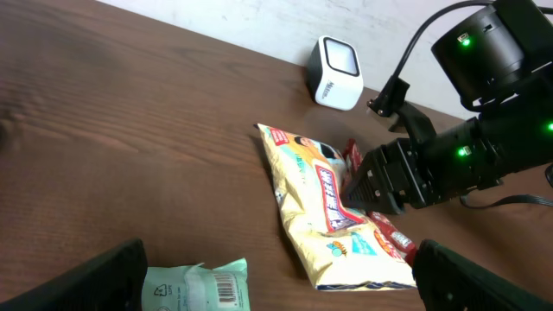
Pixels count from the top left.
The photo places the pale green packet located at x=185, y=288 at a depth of 7 inches.
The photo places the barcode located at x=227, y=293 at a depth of 8 inches.
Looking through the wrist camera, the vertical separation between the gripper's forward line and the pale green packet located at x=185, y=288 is 4 inches down.
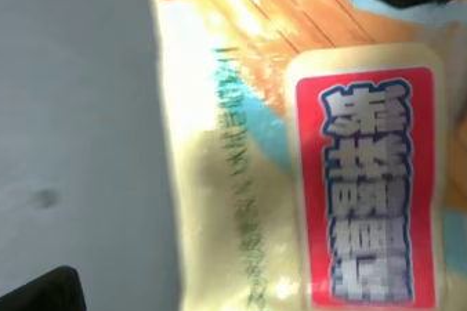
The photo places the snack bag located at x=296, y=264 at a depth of 6 inches.
